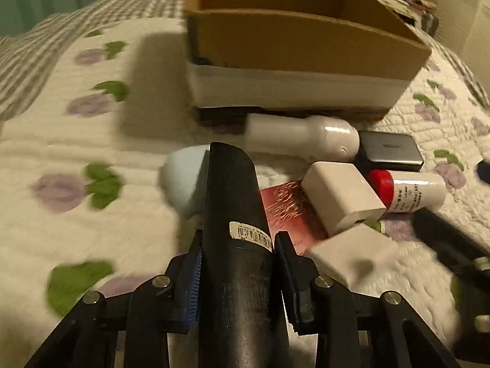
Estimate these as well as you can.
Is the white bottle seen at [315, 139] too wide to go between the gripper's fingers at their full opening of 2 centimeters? Yes
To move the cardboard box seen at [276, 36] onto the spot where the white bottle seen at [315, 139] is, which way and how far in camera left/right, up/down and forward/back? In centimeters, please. Right by 3.7 centimeters, down by 5.8 centimeters, forward by 5.3 centimeters
